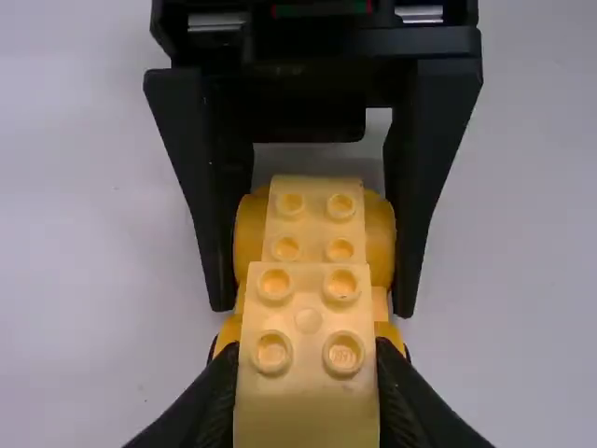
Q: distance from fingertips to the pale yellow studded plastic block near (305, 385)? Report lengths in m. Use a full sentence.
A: The distance from the fingertips to the pale yellow studded plastic block near (305, 385) is 0.014 meters.
